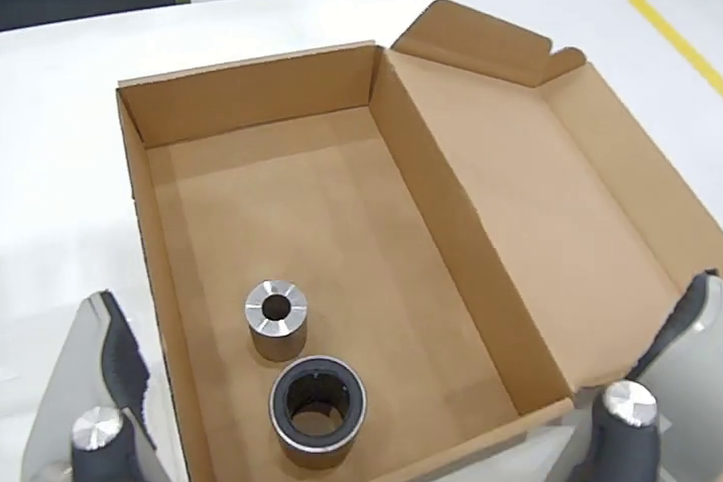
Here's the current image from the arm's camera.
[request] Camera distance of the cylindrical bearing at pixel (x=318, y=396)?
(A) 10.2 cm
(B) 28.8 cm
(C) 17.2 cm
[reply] B
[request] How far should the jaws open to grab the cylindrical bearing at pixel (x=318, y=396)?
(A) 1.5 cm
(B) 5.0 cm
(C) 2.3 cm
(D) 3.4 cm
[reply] B
